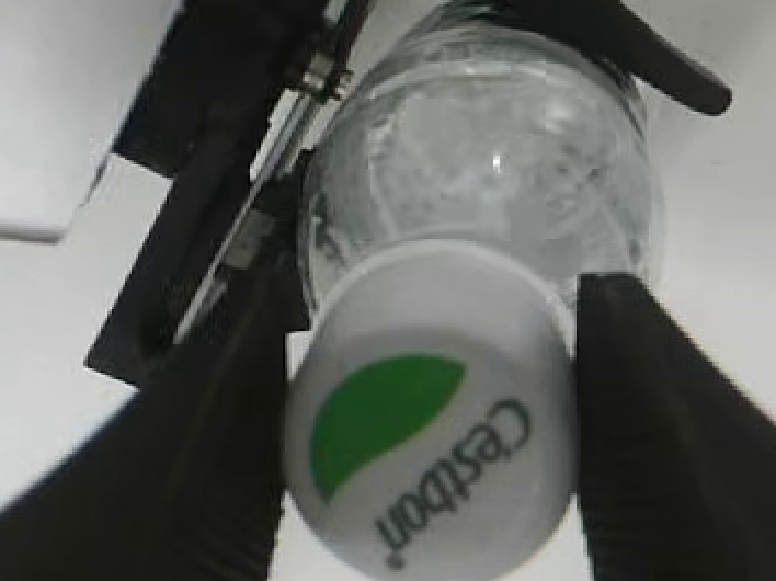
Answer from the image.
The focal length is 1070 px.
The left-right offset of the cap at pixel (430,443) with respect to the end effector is 0.1 centimeters left.
